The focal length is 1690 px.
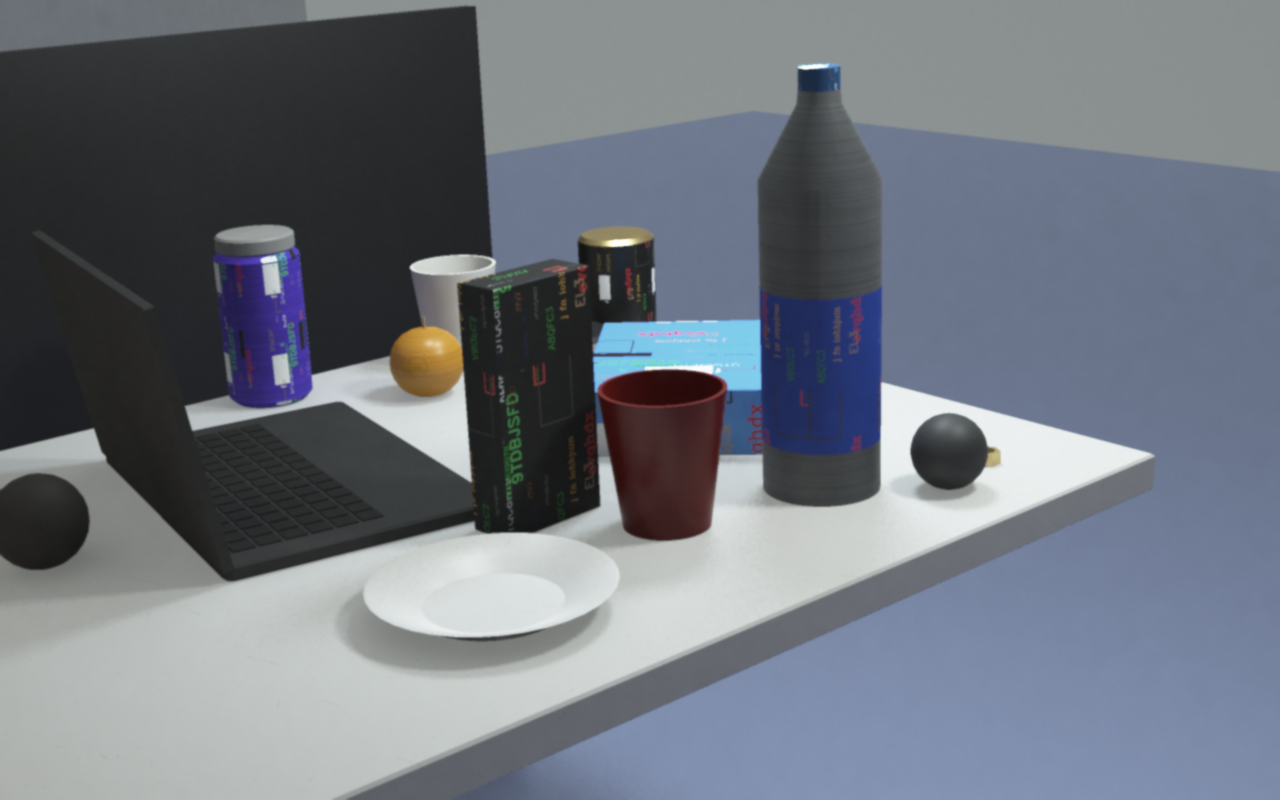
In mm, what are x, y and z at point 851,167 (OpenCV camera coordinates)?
(146, -160, 1160)

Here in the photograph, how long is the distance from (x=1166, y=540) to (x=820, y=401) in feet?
5.688

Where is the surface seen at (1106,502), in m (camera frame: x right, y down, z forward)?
(0.352, 0.077, 1.272)

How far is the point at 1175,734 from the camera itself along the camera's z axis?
2153 mm

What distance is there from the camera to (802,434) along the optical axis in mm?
1210

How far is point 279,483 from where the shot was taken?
128.0 cm

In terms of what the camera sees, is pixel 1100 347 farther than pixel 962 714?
Yes

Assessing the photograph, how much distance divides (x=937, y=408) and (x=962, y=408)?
21 millimetres

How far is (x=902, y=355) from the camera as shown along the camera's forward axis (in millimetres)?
3830

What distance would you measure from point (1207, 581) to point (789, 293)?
1646 mm

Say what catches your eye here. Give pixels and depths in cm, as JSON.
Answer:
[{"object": "ball", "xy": [41, 521], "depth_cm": 113.2}, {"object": "plate", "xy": [491, 585], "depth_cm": 110.2}]

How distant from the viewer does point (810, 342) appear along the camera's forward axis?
1.187 metres

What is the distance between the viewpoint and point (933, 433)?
48.13 inches

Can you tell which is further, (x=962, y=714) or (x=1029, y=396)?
(x=1029, y=396)

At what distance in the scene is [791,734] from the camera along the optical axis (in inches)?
86.26

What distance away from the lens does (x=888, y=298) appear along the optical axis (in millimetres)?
4328

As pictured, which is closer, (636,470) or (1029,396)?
(636,470)
